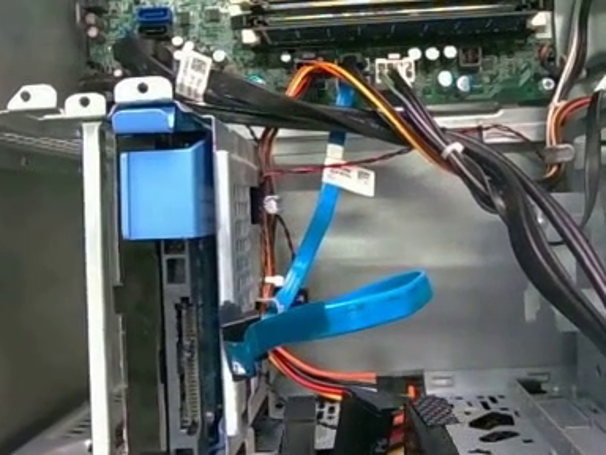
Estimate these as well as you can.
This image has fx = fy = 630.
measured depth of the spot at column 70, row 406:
299 mm
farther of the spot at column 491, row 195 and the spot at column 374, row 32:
the spot at column 374, row 32
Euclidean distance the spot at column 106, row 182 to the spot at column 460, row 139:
149 mm
